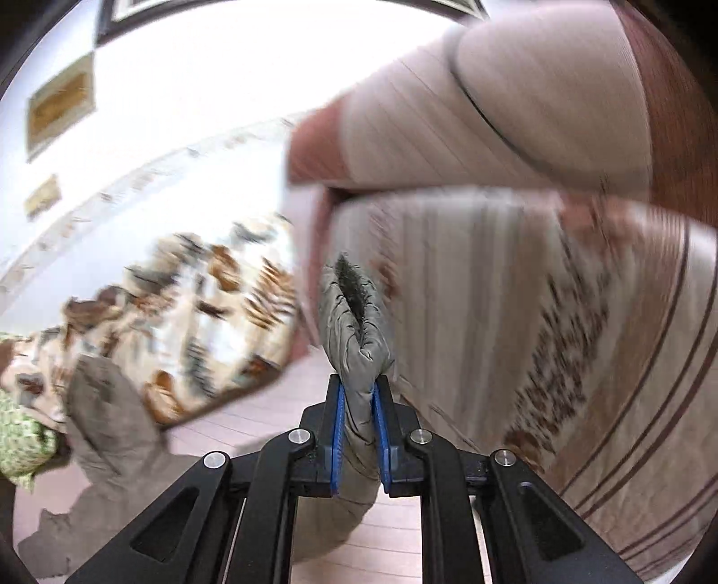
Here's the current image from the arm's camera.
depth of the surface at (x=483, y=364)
23.4 cm

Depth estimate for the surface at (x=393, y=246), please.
34.3 cm

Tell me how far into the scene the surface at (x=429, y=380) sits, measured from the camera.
33.3 cm

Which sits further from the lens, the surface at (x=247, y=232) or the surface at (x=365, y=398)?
the surface at (x=247, y=232)

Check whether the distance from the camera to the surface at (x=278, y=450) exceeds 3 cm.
yep

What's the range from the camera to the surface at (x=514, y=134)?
15.7 cm

